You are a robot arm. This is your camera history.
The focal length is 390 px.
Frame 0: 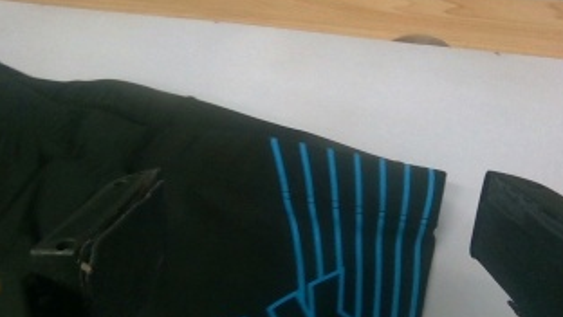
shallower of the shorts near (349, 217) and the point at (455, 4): the shorts near (349, 217)
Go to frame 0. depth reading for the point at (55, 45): 12.9 inches
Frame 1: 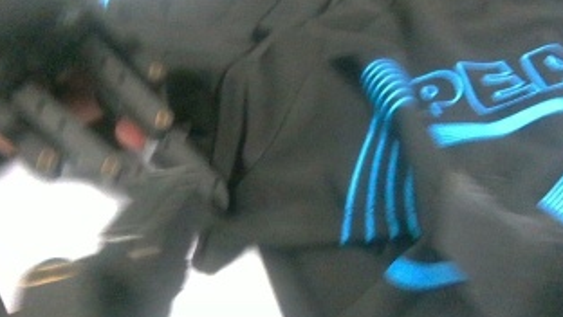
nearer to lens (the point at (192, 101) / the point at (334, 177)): the point at (334, 177)
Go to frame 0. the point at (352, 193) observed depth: 6.9 inches
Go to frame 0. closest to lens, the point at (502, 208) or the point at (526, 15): the point at (502, 208)
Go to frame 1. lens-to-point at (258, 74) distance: 8.9 inches
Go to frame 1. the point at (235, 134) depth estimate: 8.1 inches
